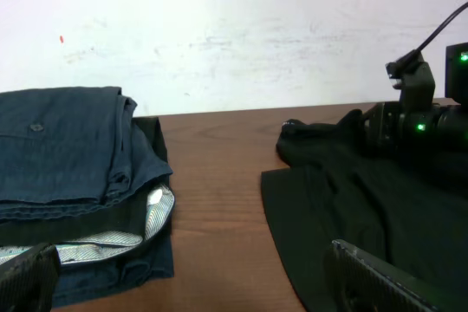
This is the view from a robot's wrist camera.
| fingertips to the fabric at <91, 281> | Left: 9.3cm; down: 14.5cm; forward: 11.0cm. |
